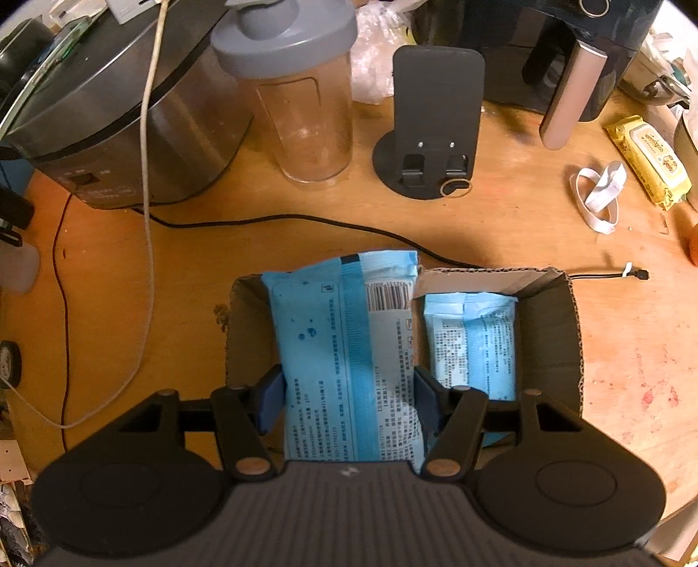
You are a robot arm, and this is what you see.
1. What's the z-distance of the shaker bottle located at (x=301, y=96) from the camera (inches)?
6.9 inches.
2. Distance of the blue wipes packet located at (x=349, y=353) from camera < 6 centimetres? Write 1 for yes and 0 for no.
0
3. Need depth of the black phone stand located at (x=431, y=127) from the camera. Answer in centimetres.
21.2 centimetres.
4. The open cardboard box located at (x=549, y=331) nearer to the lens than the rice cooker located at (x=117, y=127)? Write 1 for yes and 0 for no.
0
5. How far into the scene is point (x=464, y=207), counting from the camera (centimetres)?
28.5 centimetres.
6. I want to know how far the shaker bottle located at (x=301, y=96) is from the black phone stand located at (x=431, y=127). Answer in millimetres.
99 millimetres.
